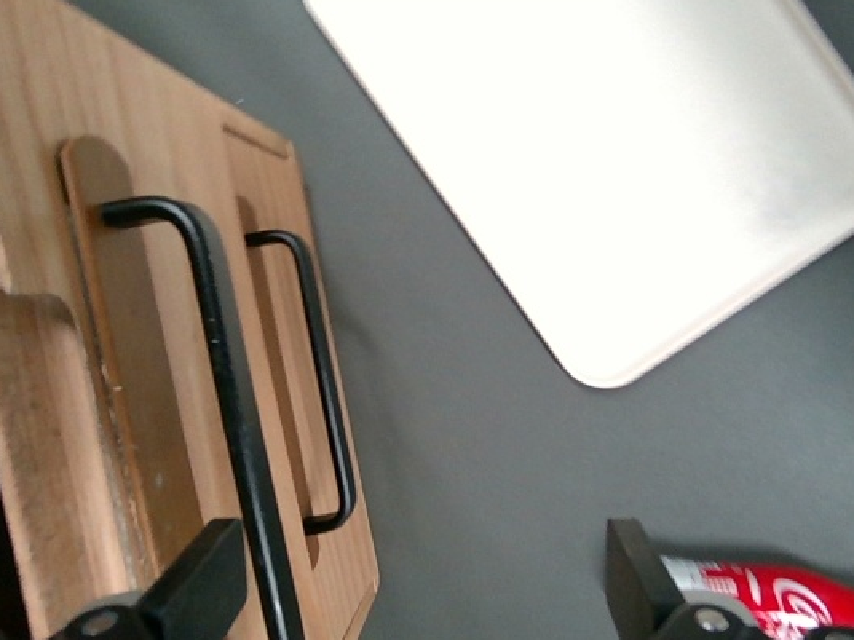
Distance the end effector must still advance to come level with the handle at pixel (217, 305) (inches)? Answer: 2.5 in
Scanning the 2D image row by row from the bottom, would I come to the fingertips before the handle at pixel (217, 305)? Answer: yes
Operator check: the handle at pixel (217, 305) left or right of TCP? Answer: left
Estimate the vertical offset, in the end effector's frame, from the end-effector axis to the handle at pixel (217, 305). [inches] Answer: up 2.0 in
